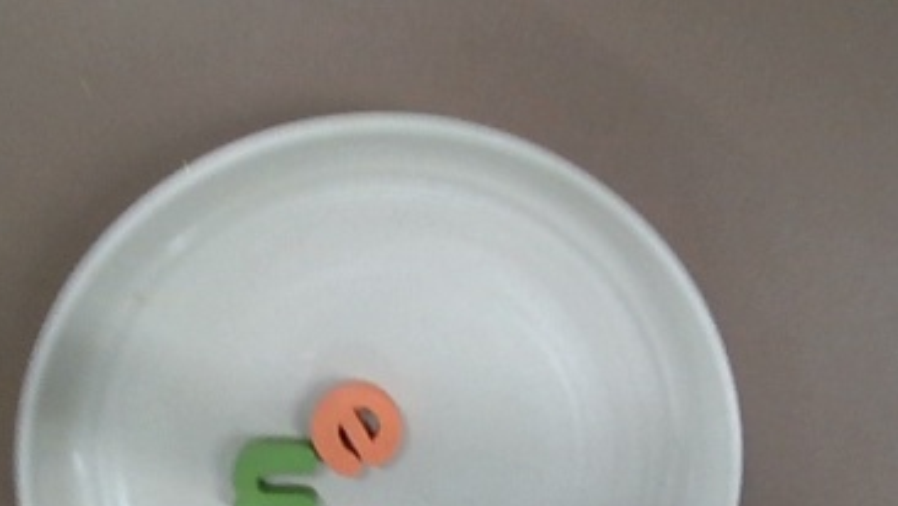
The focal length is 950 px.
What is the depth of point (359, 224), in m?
0.261
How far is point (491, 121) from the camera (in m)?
0.267
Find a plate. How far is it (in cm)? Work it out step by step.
Position in the image: (428, 256)
Edges: (18, 458), (739, 458)
Size in the image = 739 - 18 = 721 px
Actual size ≈ 19.7 cm
Distance from the camera = focal length × actual size / size in the image = 950 × 19.7 / 721 = 26.0 cm
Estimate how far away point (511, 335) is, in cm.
27.3
